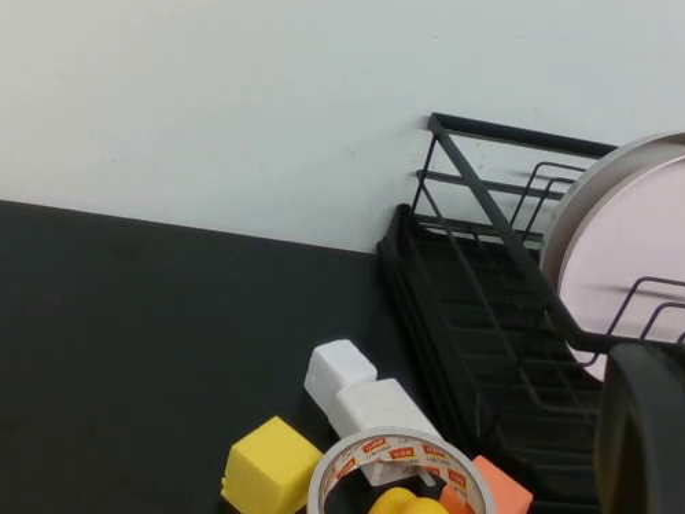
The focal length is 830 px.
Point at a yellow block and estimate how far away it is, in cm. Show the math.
Position in the image: (272, 462)
Edge pixels: (230, 455), (309, 482)
Size in pixels = sqrt((309 - 230)^2 + (482 - 455)^2) = 83 px
Actual size: about 4.3 cm
Depth = focal length * actual size / size in pixels = 830 * 4.3 / 83 = 43.0 cm
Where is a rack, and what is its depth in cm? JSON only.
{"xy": [489, 325], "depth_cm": 64.9}
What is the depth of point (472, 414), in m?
0.526
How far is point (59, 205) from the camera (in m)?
0.679
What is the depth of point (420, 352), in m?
0.603
